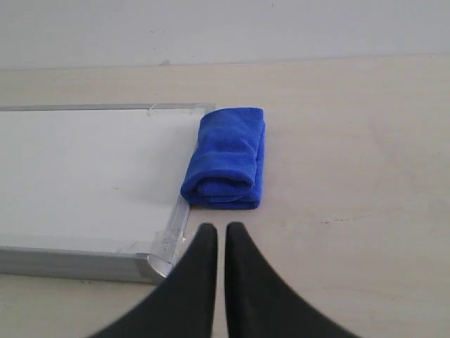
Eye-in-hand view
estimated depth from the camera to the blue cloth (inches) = 13.1
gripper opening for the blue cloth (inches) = 3.1
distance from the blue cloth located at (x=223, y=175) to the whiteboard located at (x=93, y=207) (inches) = 6.0
